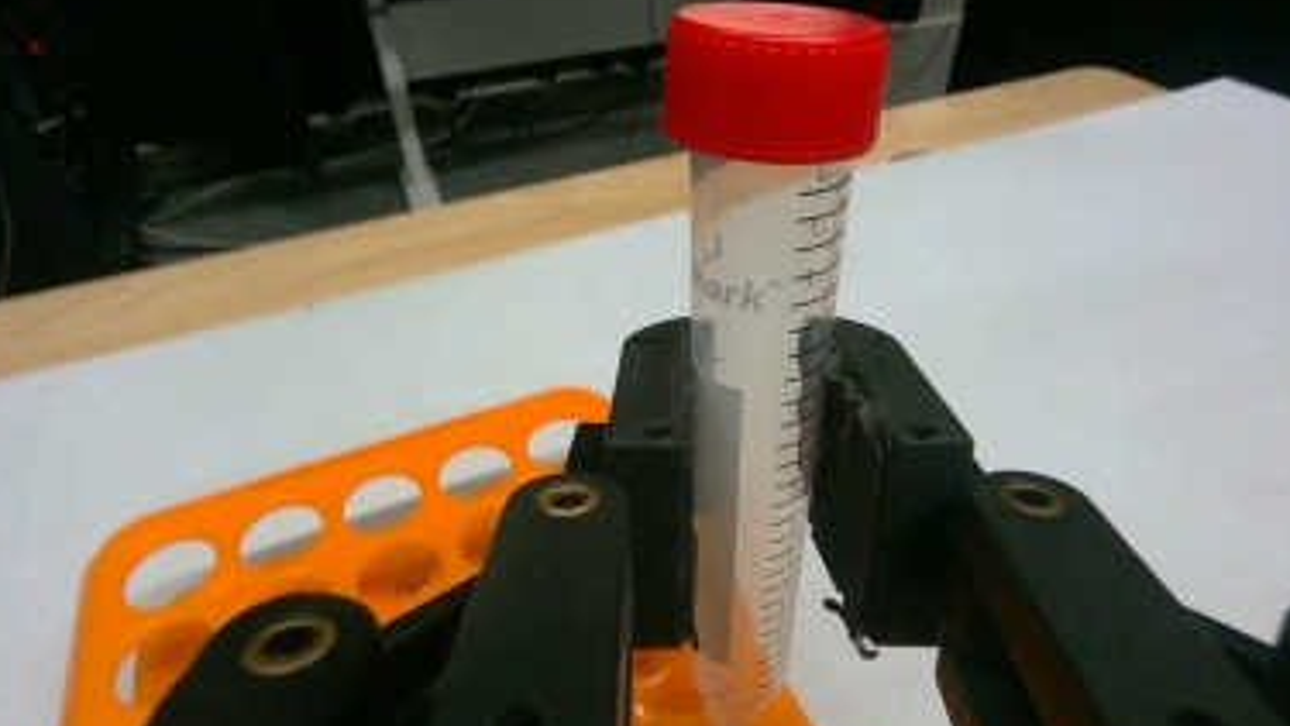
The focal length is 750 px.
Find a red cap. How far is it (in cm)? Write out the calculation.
Position in the image: (772, 67)
Opposite edges: (665, 73), (881, 92)
Span in pixels = √((881 - 665)² + (92 - 73)²) = 217 px
Actual span ≈ 1.8 cm
Distance = focal length × actual span / span in pixels = 750 × 1.8 / 217 = 6.2 cm
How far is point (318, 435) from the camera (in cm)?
25.7
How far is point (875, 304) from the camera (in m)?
0.317
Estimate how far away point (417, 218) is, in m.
0.403
